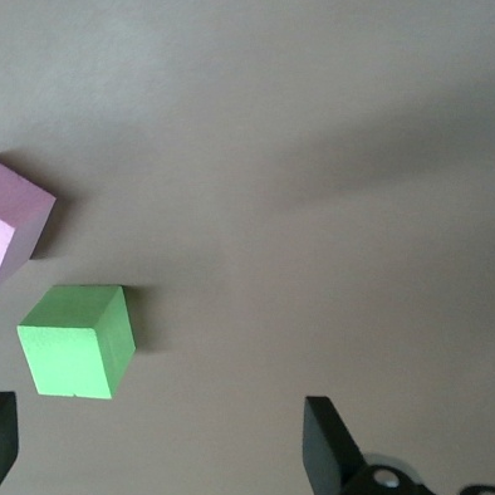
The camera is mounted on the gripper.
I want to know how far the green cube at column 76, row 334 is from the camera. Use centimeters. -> 32.7 cm
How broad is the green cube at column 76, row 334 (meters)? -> 0.085 m
